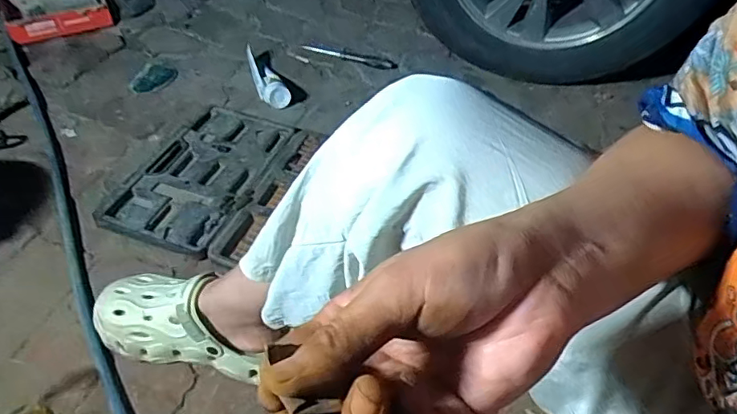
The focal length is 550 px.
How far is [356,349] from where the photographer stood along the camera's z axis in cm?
19.0

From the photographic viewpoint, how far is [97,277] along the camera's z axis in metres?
0.805

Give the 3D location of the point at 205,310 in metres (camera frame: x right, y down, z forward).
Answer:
(-0.198, 0.126, 0.660)

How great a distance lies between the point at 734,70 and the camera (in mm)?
295

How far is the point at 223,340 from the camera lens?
67.4 cm

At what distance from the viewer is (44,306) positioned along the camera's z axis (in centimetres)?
74.9

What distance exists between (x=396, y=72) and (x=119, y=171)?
0.651m

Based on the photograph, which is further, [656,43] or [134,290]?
[656,43]

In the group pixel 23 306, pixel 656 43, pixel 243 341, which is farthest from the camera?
pixel 656 43

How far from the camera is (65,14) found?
1204 millimetres

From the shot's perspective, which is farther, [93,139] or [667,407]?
[93,139]

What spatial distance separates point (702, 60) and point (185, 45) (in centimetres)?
114.5

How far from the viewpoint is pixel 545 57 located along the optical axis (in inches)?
48.08

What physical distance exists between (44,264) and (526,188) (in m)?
0.730

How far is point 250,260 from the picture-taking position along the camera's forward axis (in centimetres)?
50.7

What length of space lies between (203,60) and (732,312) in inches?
45.27

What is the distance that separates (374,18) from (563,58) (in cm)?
48.7

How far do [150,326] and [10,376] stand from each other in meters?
0.167

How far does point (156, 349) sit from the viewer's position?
2.269 feet

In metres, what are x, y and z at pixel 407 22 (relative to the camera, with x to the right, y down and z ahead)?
(0.100, -0.475, 1.405)

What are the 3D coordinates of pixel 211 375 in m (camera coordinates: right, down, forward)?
(-0.204, 0.219, 0.710)

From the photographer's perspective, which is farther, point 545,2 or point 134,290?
point 545,2

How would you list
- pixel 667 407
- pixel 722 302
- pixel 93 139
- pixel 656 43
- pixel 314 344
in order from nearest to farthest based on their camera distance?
pixel 314 344 → pixel 722 302 → pixel 667 407 → pixel 93 139 → pixel 656 43
